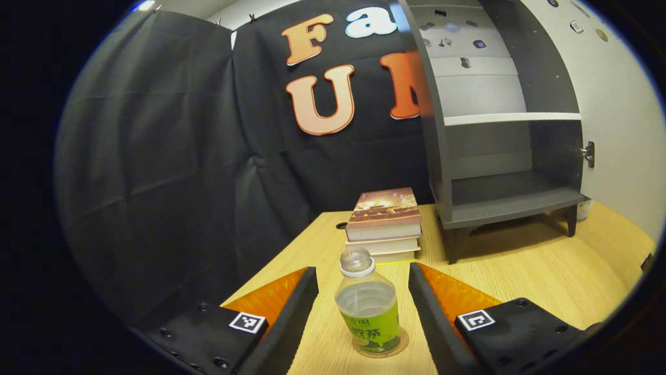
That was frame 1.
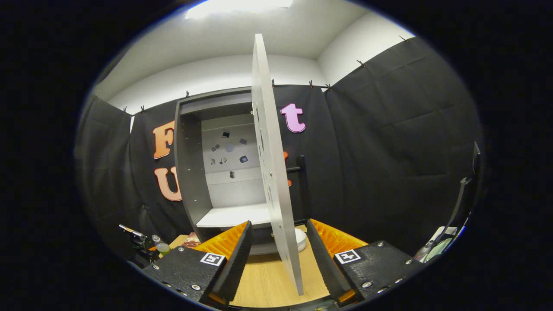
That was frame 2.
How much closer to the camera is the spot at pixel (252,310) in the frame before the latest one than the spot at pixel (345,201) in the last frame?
101.6 cm
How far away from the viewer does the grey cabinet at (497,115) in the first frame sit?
about 24.5 cm
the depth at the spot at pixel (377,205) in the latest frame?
about 79.5 cm
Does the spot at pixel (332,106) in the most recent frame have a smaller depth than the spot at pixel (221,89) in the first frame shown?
no
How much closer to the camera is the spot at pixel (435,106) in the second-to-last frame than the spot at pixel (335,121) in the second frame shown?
82.8 cm
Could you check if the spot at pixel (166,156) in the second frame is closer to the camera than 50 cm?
no
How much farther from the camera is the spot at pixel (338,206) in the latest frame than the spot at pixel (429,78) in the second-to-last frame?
79.5 cm
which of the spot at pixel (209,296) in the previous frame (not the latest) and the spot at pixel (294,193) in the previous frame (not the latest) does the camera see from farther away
the spot at pixel (294,193) in the previous frame (not the latest)
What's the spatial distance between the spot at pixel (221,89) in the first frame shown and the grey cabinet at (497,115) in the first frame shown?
about 107.6 cm
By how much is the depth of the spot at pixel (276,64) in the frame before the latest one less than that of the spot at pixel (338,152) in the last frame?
25.8 cm
